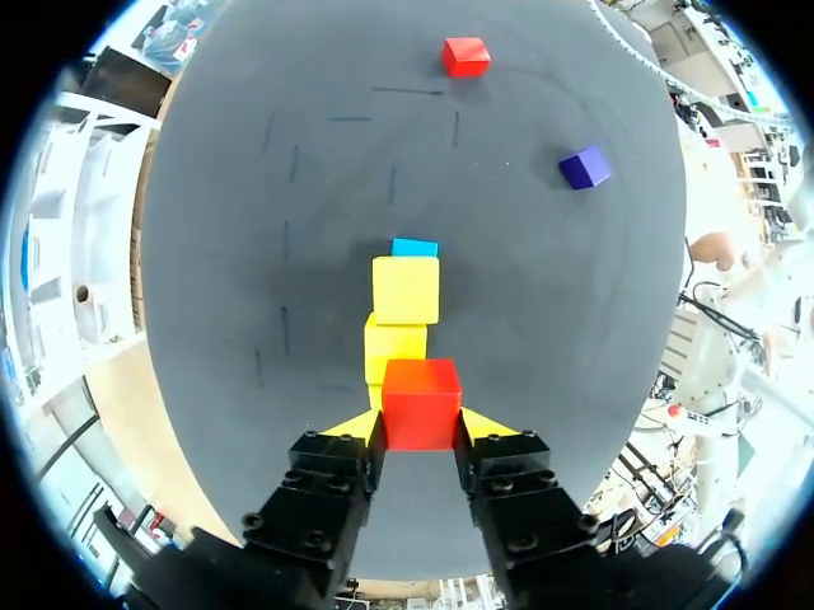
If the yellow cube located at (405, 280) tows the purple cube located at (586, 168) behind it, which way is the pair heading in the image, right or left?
left
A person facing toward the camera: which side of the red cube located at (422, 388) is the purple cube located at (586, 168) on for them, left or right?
left
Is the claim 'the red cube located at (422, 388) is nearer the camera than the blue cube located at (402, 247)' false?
no
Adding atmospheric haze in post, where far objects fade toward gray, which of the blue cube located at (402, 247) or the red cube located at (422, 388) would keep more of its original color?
the red cube
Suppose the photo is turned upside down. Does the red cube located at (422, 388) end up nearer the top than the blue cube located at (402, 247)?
yes
